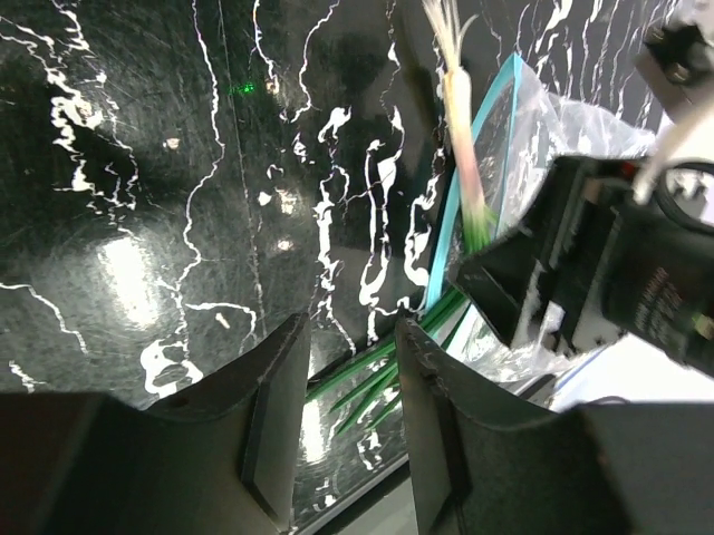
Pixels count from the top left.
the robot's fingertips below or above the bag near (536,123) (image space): below
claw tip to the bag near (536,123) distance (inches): 11
